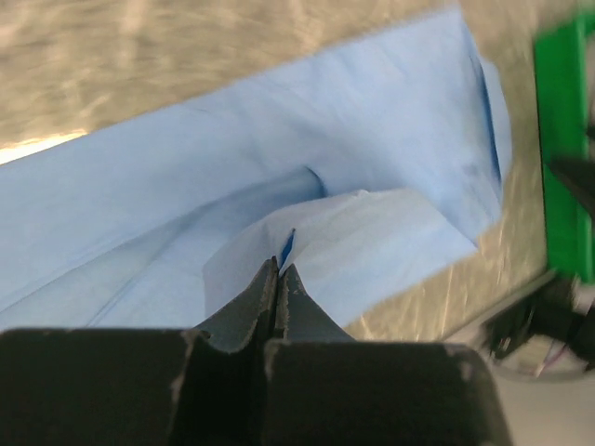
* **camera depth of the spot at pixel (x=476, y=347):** 20.1 inches.
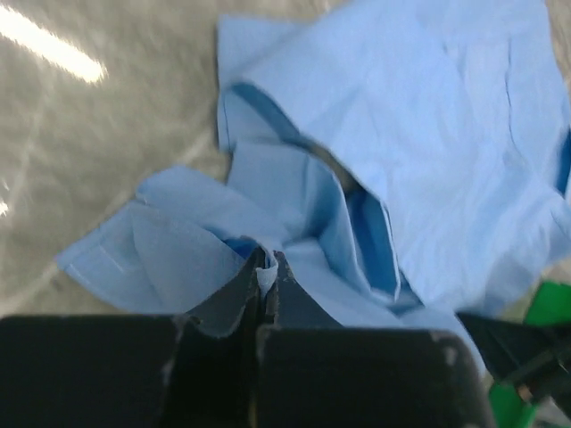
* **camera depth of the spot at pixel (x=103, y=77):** 7.1 inches.
